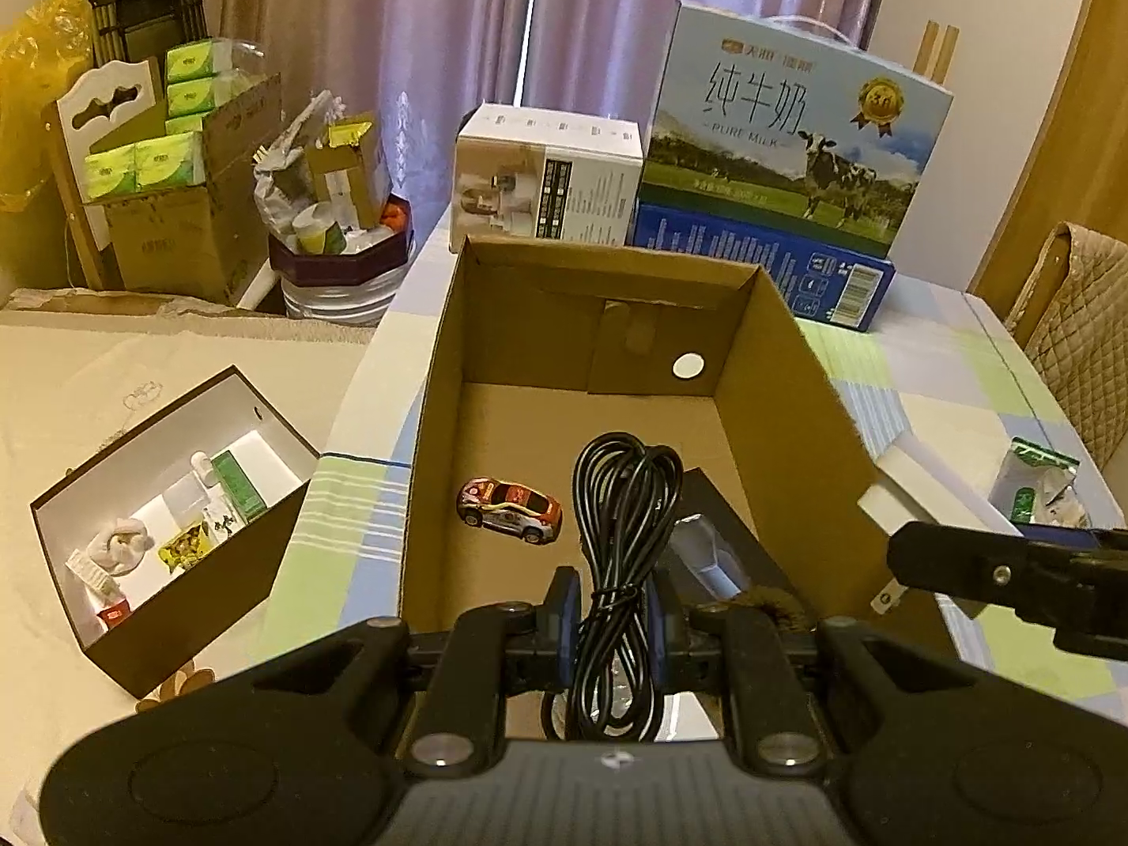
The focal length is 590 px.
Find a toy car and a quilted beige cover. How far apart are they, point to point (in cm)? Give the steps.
Toy car: pixel (511, 508), depth ~ 35.0 cm
Quilted beige cover: pixel (1104, 337), depth ~ 74.1 cm
Gap in the image plane ~ 92.2 cm
Depth gap = 74.1 - 35.0 = 39.1 cm
Distance = sqrt(gap in the image plane**2 + depth gap**2) = sqrt(92.2**2 + 39.1**2) = 100.1 cm
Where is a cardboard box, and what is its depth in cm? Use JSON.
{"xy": [537, 173], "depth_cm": 52.5}
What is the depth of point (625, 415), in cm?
45.9
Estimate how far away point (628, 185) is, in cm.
53.5
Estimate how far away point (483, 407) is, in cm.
43.6
